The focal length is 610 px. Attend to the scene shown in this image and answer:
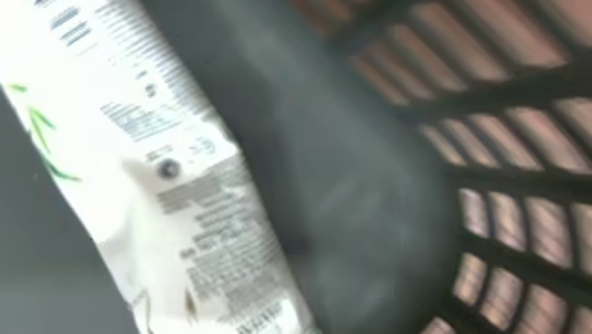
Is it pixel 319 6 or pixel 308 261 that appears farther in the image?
pixel 308 261

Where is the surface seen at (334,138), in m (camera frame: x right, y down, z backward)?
(0.015, -0.011, -0.242)

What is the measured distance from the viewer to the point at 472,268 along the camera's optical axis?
231 millimetres

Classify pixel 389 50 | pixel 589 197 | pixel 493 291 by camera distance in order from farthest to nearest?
1. pixel 493 291
2. pixel 389 50
3. pixel 589 197

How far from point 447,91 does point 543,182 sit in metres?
0.036

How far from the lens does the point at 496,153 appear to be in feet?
0.599

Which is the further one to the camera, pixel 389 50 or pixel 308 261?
pixel 308 261

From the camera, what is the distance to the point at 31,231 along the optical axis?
0.238 meters

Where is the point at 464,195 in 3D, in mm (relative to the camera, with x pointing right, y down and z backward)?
(61, 11, -226)

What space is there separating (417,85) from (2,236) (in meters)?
0.168

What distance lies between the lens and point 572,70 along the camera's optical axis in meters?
0.121

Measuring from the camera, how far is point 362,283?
9.68 inches

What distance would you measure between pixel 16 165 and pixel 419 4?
6.58 inches

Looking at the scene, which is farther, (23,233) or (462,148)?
(23,233)

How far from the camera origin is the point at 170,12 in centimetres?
23.4

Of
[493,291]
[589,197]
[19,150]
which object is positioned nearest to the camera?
[589,197]

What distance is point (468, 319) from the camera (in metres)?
0.219

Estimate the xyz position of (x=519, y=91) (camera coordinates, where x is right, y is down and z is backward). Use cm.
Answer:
(5.1, -1.7, -14.4)

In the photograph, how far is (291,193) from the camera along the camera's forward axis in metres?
0.243

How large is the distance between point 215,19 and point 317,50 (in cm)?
4.0

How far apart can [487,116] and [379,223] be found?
0.286ft

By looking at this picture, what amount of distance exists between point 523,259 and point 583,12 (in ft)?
0.378

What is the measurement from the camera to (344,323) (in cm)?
24.6
